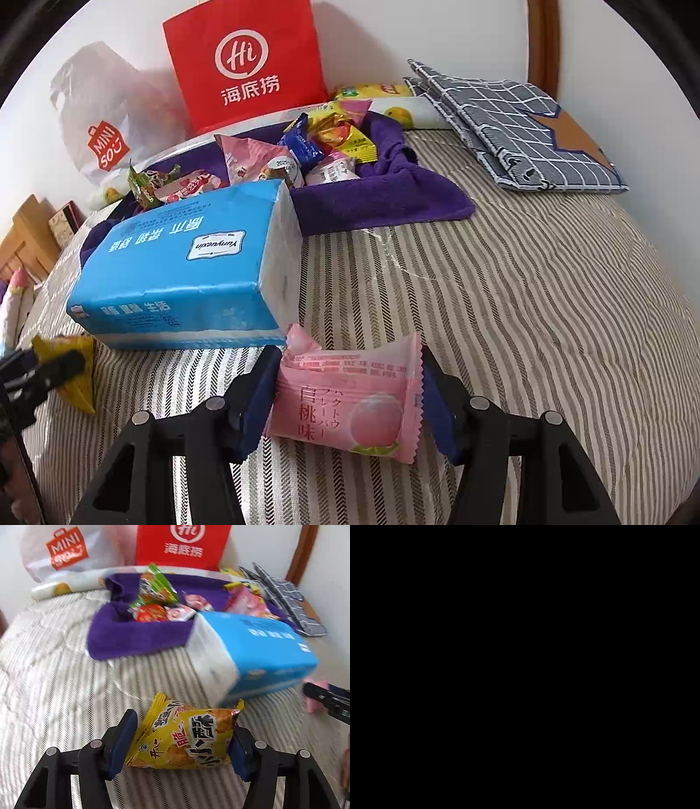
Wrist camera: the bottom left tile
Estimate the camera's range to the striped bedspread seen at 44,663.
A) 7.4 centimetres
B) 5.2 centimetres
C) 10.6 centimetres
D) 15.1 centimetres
D) 15.1 centimetres

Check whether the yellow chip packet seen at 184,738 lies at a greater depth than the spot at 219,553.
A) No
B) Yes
A) No

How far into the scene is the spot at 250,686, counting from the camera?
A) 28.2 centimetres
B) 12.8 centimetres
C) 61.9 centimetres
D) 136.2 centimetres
B) 12.8 centimetres

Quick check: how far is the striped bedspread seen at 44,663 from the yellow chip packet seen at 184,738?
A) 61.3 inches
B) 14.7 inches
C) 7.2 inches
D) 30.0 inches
C) 7.2 inches

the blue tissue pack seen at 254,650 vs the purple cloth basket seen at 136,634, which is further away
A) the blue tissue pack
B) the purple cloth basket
B) the purple cloth basket

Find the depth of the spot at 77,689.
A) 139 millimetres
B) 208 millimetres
A) 139 millimetres

